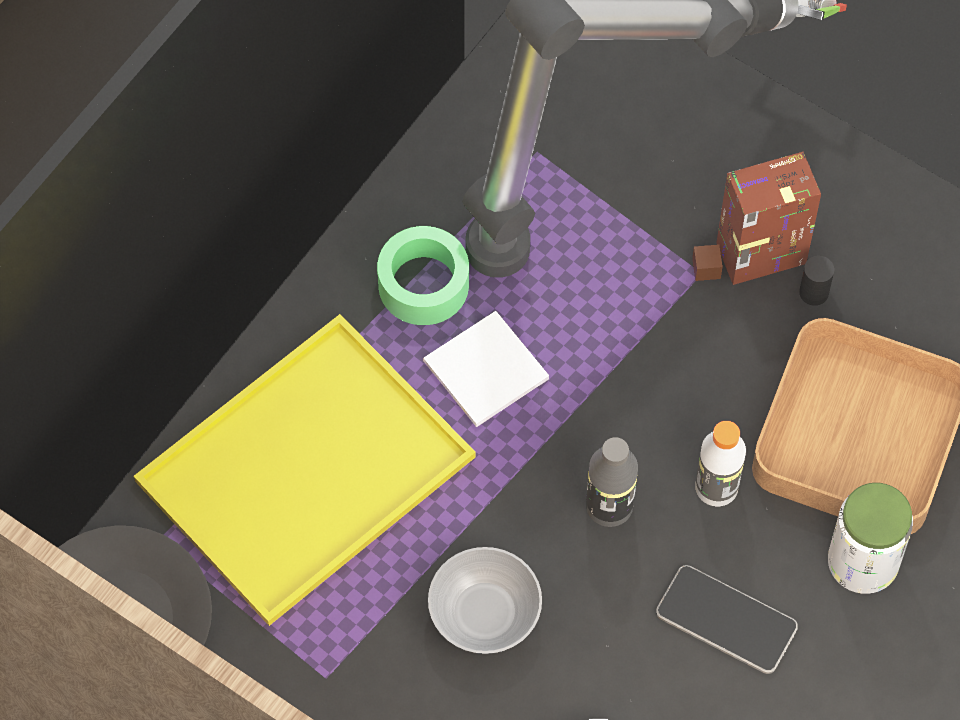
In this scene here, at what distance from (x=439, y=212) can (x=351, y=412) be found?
291 mm

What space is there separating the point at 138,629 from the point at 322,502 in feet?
2.333

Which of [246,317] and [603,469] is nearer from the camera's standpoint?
[603,469]

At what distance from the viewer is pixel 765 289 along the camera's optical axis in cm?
375.5

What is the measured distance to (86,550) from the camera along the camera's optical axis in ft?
11.754

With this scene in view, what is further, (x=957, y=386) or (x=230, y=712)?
(x=957, y=386)

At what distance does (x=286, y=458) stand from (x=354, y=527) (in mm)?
120

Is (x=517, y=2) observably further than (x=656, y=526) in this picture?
No

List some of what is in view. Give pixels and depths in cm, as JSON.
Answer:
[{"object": "bottle", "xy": [720, 465], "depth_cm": 353.1}, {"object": "cube", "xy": [707, 262], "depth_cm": 373.6}]

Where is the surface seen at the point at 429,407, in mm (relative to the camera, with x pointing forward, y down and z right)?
(3666, 56, -60)

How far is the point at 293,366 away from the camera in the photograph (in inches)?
145.76

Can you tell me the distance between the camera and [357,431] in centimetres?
366.5

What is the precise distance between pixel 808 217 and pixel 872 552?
1.414 feet

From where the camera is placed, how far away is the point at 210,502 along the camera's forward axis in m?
3.624

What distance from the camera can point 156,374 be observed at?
3989mm

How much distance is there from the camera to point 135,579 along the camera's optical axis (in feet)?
11.746

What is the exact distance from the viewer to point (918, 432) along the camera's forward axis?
12.037ft

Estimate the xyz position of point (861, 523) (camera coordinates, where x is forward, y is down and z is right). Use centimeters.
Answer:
(346.4, 18.3, 42.7)
